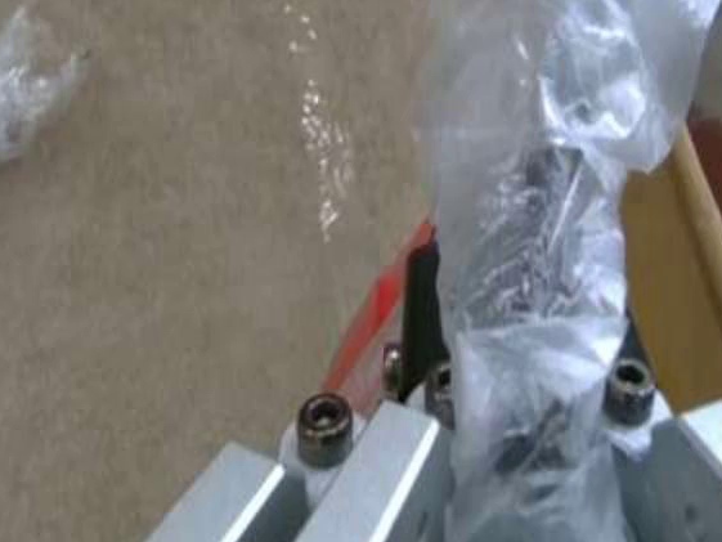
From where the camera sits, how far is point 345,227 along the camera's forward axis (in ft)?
1.719

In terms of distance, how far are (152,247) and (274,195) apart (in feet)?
0.315

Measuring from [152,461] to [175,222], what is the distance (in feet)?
0.434

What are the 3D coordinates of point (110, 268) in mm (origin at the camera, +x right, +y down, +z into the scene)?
(-174, -2, 467)

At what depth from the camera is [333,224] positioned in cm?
52.2

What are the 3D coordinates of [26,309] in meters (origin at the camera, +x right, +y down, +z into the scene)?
(-0.219, 0.018, 0.447)

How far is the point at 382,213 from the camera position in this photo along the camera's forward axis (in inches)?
21.22

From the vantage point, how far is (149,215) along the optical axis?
485mm

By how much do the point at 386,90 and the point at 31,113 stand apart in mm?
280

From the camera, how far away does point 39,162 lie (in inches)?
18.86

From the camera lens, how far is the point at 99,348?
0.449m

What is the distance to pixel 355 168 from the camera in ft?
1.784

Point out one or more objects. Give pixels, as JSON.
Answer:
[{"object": "liner", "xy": [577, 27]}]

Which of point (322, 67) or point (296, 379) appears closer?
point (296, 379)

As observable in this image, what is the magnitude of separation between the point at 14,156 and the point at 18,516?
0.601ft

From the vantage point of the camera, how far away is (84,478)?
0.424 metres

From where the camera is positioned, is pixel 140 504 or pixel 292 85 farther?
pixel 292 85
